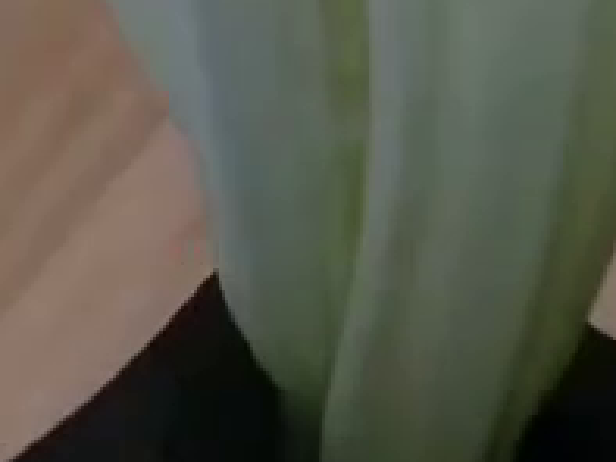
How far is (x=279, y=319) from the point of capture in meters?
0.08

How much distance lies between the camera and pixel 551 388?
0.07m

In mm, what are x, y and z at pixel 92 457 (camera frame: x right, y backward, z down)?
(-13, -62, 13)

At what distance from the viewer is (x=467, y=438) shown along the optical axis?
0.273ft

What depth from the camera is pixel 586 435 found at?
0.07 metres

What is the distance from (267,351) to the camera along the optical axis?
0.08 m

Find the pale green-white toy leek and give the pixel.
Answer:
[345,10]

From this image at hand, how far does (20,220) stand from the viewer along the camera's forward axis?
0.23 metres

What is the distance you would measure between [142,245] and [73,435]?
0.565 ft

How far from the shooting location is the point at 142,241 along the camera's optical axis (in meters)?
0.23

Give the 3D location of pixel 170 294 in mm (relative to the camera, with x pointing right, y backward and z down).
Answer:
(-32, -240, 15)

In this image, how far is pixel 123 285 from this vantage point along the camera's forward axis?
0.781ft
